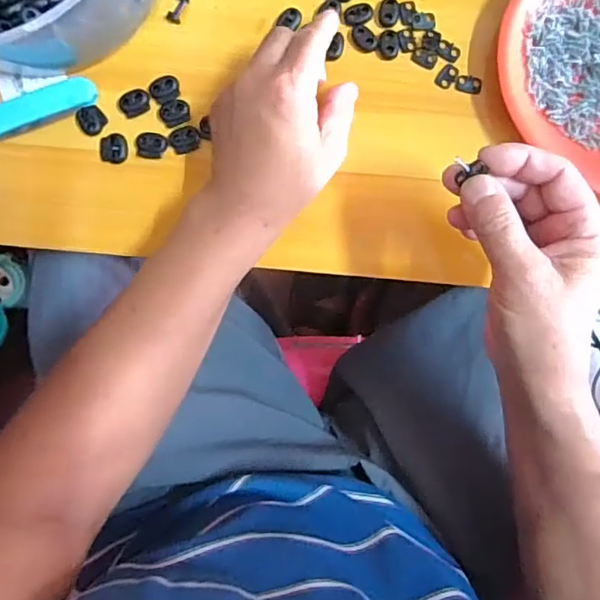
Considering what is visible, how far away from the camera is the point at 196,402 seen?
482 mm

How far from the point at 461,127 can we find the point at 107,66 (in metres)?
0.263

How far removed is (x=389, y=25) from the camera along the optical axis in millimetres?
384

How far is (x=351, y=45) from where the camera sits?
38.9 centimetres

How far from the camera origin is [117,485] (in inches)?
14.69

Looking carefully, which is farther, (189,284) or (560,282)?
(189,284)

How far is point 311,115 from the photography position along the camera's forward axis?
34.0 cm

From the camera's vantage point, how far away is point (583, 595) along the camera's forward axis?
0.317 metres

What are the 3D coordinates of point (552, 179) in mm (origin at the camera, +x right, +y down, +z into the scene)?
(135, -64, 271)

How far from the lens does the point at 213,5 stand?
0.405 m

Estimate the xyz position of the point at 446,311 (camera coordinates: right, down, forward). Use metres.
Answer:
(0.122, 0.007, 0.441)

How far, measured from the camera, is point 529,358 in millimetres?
272

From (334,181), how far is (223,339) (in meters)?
0.195

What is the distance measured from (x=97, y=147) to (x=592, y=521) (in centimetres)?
40.6

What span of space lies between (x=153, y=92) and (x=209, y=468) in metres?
0.293

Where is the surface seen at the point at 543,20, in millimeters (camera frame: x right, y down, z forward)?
(174, -201, 353)

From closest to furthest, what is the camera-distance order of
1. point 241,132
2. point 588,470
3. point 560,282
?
point 560,282
point 588,470
point 241,132

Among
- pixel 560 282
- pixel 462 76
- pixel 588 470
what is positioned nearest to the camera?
pixel 560 282

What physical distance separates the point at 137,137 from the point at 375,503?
317mm

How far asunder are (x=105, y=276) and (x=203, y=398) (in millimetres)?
125

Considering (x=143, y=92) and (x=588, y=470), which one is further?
(x=143, y=92)

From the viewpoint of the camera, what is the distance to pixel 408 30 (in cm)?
38.2

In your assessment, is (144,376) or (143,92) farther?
(143,92)
